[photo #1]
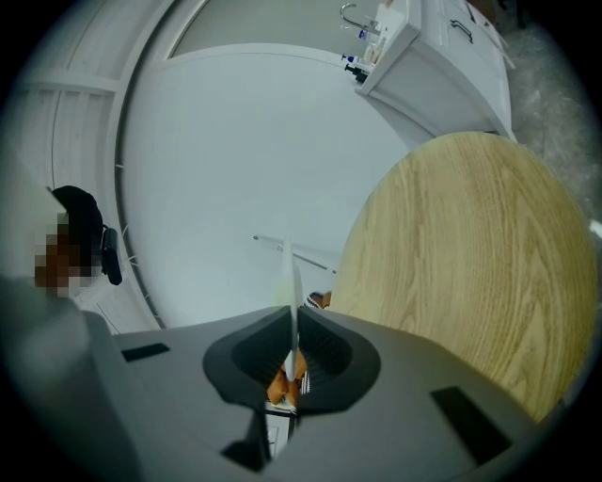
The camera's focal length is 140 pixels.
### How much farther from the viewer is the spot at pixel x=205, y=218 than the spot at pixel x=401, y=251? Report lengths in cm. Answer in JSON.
{"answer_cm": 64.6}

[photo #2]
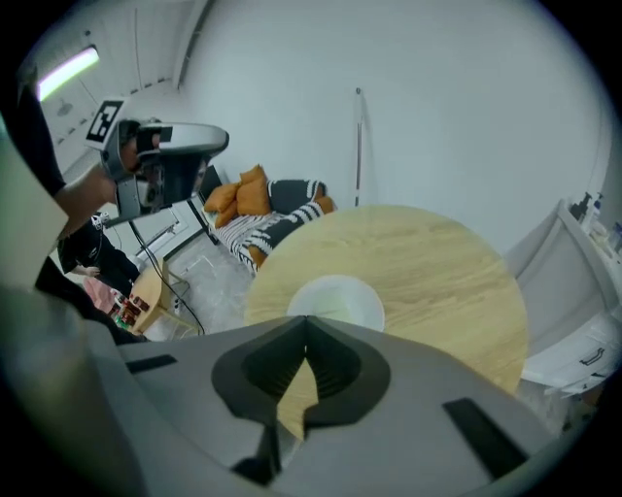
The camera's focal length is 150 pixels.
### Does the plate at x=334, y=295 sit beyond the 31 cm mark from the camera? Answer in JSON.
{"answer": false}

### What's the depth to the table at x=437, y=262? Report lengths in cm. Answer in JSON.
{"answer_cm": 24.3}

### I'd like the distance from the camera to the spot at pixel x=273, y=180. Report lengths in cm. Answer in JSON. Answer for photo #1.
{"answer_cm": 76.8}

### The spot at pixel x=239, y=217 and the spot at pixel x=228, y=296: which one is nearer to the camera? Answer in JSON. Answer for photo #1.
{"answer": "spot at pixel x=239, y=217"}

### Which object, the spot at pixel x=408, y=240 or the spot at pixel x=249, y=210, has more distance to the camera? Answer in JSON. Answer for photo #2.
{"answer": "spot at pixel x=249, y=210"}

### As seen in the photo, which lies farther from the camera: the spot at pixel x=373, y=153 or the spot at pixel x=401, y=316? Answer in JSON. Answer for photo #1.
{"answer": "spot at pixel x=373, y=153"}

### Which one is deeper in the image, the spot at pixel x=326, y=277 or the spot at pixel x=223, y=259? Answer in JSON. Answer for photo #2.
{"answer": "spot at pixel x=223, y=259"}

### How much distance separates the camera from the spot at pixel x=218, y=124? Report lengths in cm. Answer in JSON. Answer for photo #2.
{"answer_cm": 127.7}

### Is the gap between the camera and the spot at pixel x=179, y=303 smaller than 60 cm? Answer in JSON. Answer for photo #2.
{"answer": false}

